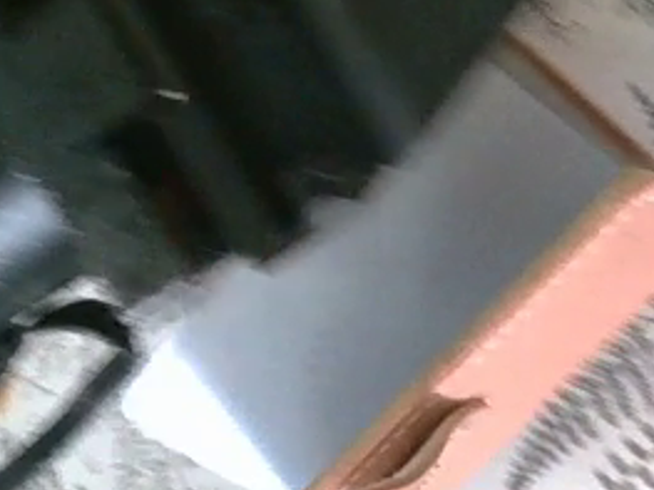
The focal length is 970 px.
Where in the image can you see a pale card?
(374, 292)

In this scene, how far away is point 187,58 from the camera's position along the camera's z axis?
0.11 m

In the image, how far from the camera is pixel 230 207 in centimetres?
11.1

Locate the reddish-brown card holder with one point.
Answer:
(598, 287)

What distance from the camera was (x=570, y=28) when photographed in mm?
229

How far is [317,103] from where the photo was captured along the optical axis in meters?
0.11

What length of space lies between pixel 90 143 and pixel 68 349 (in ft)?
0.86

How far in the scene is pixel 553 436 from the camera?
0.754ft

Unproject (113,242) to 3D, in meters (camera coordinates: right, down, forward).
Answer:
(-0.025, 0.000, 0.113)

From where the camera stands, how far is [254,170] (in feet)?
0.37

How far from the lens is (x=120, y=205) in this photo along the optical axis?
0.11 meters

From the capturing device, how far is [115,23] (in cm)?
10.8

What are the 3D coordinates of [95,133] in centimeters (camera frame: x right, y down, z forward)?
(-2.7, -1.3, 11.0)
